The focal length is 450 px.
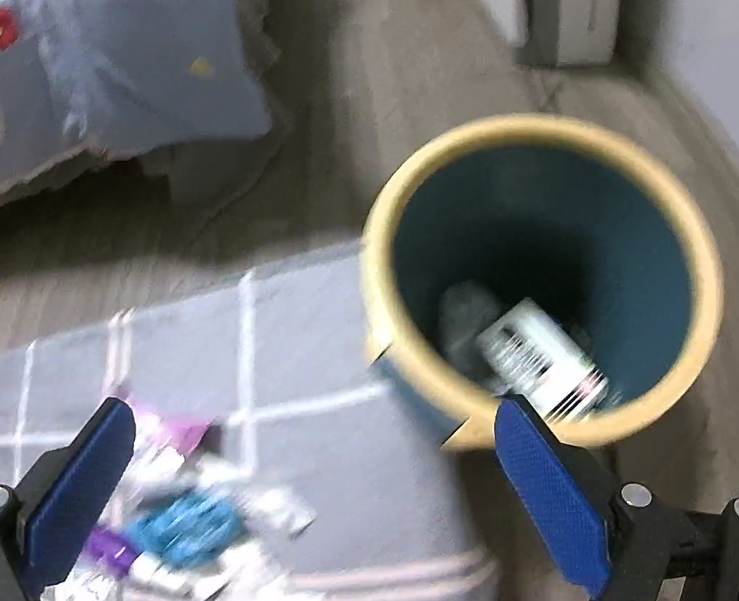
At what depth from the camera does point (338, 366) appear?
0.30 metres

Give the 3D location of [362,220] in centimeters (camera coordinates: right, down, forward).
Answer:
(-0.9, -11.8, 65.3)

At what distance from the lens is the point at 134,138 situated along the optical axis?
0.51 metres

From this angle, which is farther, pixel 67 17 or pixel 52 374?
pixel 67 17

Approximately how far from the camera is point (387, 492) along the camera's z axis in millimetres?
254

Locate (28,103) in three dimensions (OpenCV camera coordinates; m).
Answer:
(-0.489, -0.287, 0.465)

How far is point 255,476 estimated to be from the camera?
10.62 inches

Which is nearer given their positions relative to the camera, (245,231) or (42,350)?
(42,350)

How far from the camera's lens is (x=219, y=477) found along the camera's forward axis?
0.848ft

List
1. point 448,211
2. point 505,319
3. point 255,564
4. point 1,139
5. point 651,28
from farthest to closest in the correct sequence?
point 651,28
point 1,139
point 505,319
point 448,211
point 255,564

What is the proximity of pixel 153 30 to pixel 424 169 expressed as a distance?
371 millimetres

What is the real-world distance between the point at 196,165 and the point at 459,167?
0.46 meters

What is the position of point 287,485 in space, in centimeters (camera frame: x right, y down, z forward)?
(-5.0, 11.9, 26.6)

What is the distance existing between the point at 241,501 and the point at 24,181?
2.253 ft

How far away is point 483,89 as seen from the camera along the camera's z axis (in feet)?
2.48

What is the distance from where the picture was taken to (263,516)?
25.6 centimetres

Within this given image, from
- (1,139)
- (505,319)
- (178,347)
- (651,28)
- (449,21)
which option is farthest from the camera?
(449,21)

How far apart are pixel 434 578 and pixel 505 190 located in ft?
1.02

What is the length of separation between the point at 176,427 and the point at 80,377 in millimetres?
139

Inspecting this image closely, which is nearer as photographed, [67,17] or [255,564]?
[255,564]

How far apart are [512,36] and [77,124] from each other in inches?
30.97

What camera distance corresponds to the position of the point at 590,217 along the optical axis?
0.37 meters

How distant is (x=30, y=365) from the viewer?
34.5 centimetres
